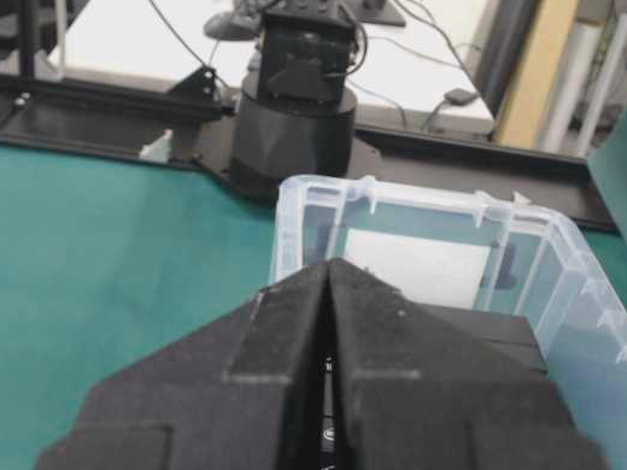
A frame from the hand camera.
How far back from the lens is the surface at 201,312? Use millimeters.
593 mm
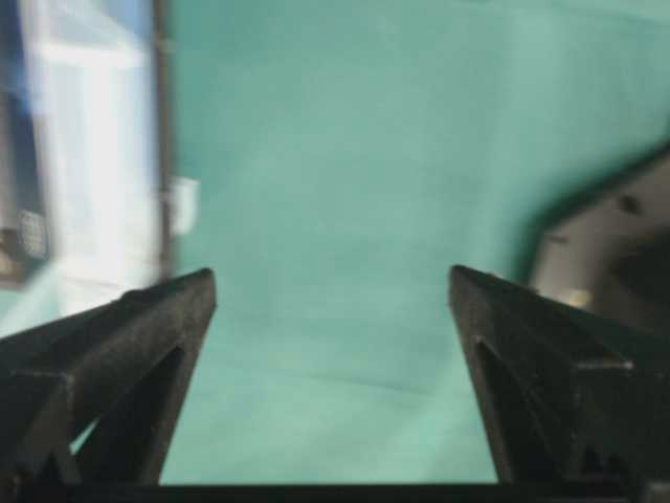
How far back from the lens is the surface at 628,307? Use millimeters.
350 mm
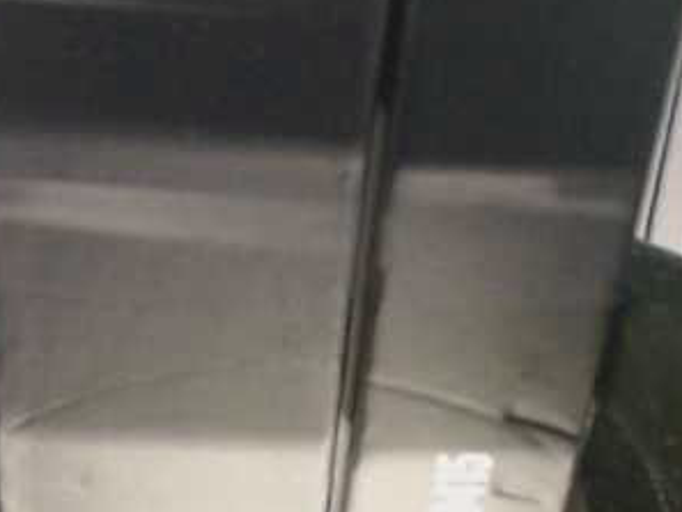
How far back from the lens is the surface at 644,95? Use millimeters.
110 mm
